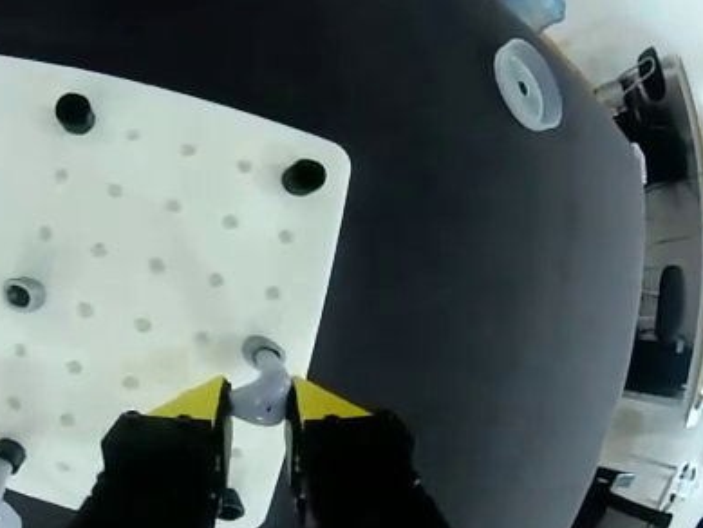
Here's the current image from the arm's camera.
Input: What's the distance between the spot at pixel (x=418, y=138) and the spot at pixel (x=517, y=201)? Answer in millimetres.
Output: 78 millimetres
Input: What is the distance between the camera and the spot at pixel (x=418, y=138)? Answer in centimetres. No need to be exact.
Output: 17 centimetres
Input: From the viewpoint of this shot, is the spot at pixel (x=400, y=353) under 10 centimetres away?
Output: No
